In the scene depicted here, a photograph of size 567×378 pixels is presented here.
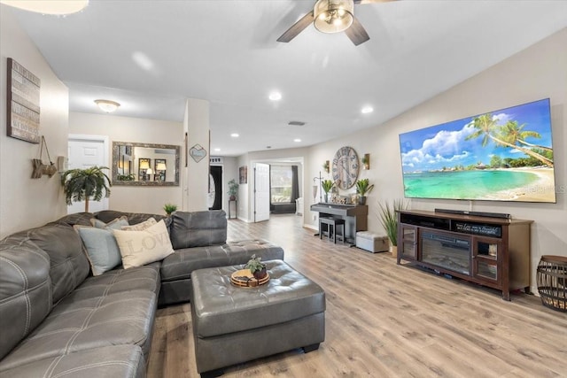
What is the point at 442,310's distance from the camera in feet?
8.28

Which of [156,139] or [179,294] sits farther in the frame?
[156,139]

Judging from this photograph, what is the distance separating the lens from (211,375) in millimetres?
1636

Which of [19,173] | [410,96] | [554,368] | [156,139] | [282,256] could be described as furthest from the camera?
[156,139]

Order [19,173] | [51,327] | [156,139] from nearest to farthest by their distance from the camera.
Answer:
[51,327] < [19,173] < [156,139]

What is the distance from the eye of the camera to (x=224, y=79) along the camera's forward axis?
3.17m

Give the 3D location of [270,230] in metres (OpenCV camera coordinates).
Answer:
(-0.35, 1.14, 7.12)

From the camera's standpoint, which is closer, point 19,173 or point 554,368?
point 554,368

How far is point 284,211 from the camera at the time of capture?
36.6ft

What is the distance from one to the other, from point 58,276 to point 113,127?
136 inches

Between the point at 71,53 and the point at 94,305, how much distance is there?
7.81 ft

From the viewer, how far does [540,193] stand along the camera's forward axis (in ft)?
9.08

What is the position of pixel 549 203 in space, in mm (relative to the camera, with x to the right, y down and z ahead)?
(2797, 149, 2742)

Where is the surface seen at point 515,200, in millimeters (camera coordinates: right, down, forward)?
(2646, 132, 2980)

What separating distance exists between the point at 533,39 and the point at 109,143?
5.82 m

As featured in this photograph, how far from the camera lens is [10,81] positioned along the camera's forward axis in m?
1.87

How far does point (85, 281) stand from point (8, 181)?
91 cm

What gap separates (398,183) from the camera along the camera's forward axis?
4.59 m

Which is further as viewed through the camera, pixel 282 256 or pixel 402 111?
pixel 402 111

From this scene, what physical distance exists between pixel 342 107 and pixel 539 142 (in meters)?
2.41

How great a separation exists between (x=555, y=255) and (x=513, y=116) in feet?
5.05

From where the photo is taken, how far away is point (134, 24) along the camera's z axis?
7.22 feet

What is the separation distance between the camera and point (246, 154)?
8.70 metres
